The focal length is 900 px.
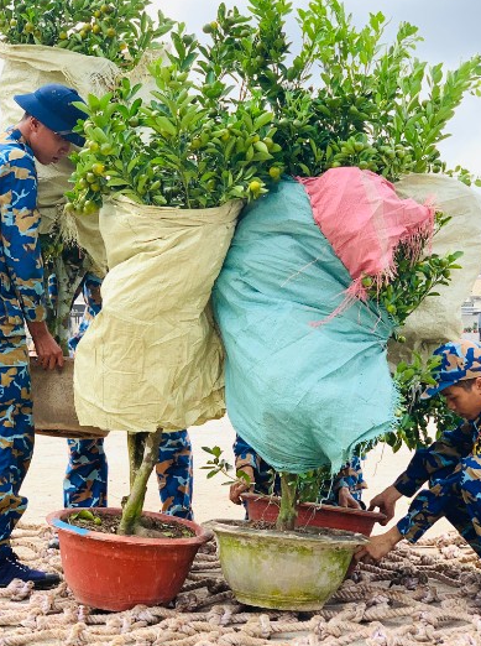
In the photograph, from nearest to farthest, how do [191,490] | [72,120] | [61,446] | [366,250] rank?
[366,250] < [72,120] < [191,490] < [61,446]

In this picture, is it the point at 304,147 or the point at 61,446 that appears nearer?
the point at 304,147

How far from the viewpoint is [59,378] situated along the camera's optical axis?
393cm

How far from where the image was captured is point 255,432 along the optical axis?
323 cm

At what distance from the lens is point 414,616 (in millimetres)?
3417

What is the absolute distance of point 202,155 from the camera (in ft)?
10.8

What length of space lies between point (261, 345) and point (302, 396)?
0.26m

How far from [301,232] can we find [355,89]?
25.7 inches

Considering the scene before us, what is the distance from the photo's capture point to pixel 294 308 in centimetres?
324

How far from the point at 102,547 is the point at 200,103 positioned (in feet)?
5.49

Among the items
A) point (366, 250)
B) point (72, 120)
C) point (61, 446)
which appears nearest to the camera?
point (366, 250)

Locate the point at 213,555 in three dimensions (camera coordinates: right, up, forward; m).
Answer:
(-0.14, -1.16, 4.53)

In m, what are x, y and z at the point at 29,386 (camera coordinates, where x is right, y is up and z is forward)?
(-0.91, -0.27, 3.87)

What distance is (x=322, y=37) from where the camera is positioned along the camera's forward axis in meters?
3.39

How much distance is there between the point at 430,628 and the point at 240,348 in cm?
119

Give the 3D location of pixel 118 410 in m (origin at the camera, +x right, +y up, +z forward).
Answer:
(-0.45, -0.32, 3.32)

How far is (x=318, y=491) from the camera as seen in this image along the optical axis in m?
3.54

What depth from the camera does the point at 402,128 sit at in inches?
135

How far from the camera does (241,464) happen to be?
421 centimetres

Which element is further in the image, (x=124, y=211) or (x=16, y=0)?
(x=16, y=0)

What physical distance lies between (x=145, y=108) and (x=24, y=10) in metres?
1.33

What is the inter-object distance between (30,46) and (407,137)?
70.7 inches

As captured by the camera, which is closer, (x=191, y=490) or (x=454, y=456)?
(x=454, y=456)
